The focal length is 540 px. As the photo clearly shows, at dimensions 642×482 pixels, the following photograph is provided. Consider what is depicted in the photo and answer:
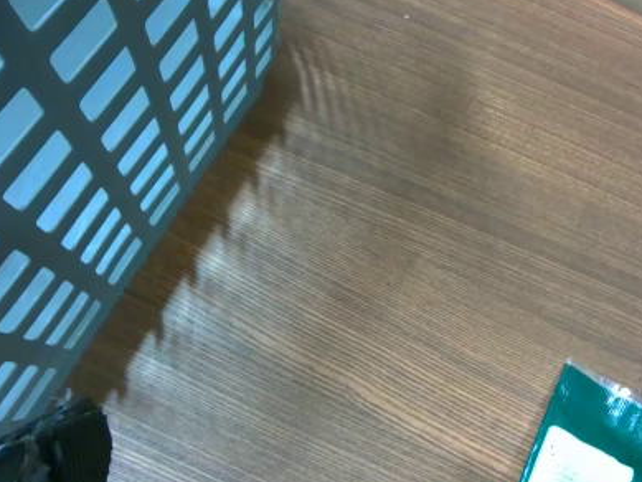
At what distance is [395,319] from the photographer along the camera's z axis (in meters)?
0.330

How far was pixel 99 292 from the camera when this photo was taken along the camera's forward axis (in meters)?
0.278

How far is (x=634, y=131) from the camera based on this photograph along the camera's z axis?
376 millimetres

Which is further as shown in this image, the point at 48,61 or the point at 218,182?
the point at 218,182

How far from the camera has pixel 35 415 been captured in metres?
0.280

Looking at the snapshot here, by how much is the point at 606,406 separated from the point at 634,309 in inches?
2.73

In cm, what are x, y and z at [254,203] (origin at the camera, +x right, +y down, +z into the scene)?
(-4.2, -2.4, 35.7)

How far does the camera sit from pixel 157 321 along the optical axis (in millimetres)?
332

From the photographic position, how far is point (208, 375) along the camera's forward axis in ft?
1.051

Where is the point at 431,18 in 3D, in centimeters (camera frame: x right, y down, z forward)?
(8.7, -17.4, 41.0)

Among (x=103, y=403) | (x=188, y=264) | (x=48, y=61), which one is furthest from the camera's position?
(x=188, y=264)

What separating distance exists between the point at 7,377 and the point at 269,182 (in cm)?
18.6

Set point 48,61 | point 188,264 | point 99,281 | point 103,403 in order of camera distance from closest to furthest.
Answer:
point 48,61
point 99,281
point 103,403
point 188,264

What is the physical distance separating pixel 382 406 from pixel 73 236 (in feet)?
0.616

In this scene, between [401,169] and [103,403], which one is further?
[401,169]

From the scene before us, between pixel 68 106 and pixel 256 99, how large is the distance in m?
0.216

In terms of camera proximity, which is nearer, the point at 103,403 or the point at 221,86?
the point at 221,86

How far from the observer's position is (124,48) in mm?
192

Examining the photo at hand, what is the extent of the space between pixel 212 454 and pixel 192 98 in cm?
19.1

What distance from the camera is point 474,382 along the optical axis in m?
0.316

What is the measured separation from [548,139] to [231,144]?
0.739ft

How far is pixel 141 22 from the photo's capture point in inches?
7.57

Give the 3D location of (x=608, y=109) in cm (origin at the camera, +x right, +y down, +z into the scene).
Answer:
(21.9, -10.0, 38.3)
